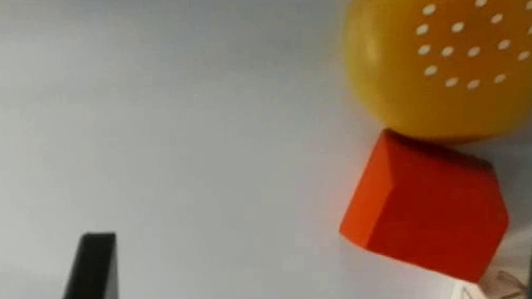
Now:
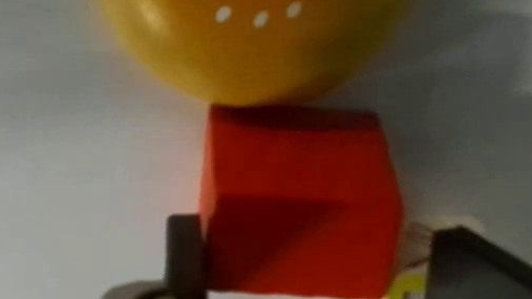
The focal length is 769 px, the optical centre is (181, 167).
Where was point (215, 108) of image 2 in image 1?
[387, 131]
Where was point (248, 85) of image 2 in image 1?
[423, 123]
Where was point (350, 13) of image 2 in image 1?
[505, 99]
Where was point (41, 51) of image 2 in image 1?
[288, 52]
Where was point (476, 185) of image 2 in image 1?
[525, 245]
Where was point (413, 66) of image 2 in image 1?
[517, 150]
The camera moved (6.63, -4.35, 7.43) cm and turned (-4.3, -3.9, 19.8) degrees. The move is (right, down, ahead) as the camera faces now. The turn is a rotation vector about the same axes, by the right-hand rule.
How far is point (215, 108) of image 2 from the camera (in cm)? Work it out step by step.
Match in image 1: (387, 131)
Lens distortion: small
Corrected for the turn = (387, 131) rotated by (4.3, 3.9, -19.8) degrees = (410, -6)
Parallax in x = 410 - 215 = 195 px
Pixels from centre = 410 - 181 = 229 px
Depth = (focal length · move right - pixels from centre · move ahead) / parallax = (769 · 6.63 - 229 · 7.43) / 195 = (5098.47 - 1701.47) / 195 = 3397 / 195 = 17.4 cm
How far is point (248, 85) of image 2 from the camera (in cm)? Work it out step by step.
Match in image 1: (423, 123)
Lens distortion: small
Corrected for the turn = (423, 123) rotated by (4.3, 3.9, -19.8) degrees = (443, -27)
Parallax in x = 443 - 248 = 195 px
Pixels from centre = 443 - 181 = 262 px
Depth = (focal length · move right - pixels from centre · move ahead) / parallax = (769 · 6.63 - 262 · 7.43) / 195 = (5098.47 - 1946.66) / 195 = 3151.81 / 195 = 16.2 cm
